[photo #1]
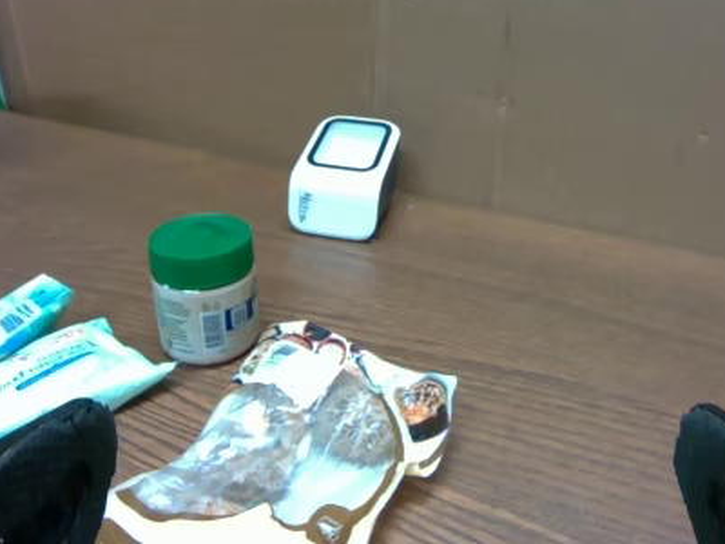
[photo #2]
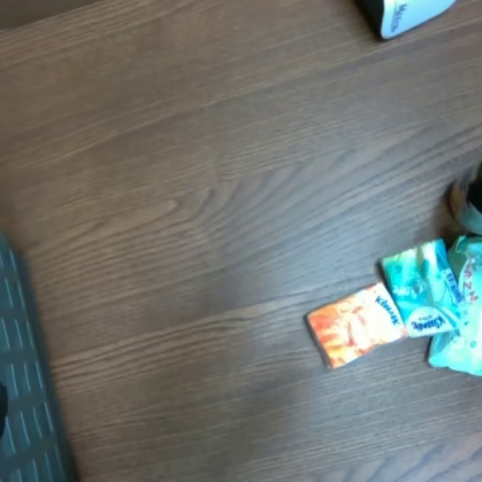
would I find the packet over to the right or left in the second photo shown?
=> right
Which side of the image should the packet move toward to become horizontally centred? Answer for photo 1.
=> right
